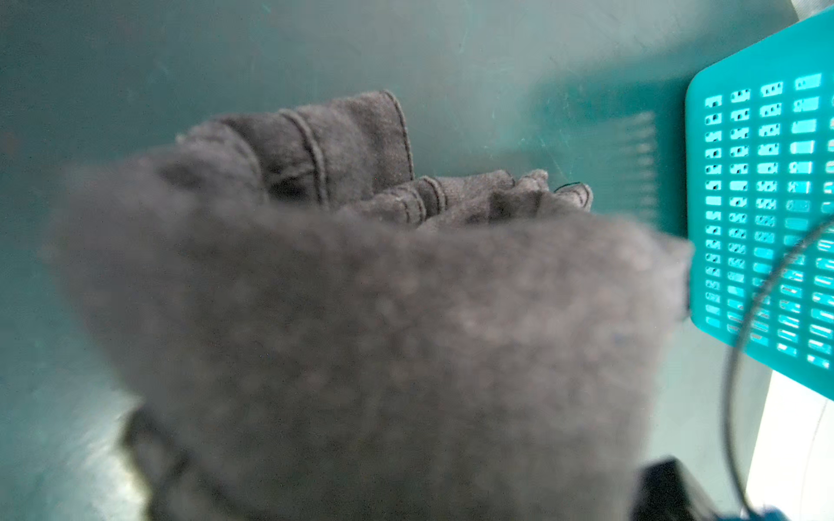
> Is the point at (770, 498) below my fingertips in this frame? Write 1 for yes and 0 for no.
1
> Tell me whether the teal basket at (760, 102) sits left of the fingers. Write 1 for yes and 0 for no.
0
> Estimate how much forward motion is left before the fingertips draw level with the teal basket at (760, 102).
0.128 m
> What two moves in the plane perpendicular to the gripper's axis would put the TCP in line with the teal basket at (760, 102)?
right: 0.204 m and up: 0.086 m
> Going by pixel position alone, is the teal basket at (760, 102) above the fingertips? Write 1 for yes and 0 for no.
1
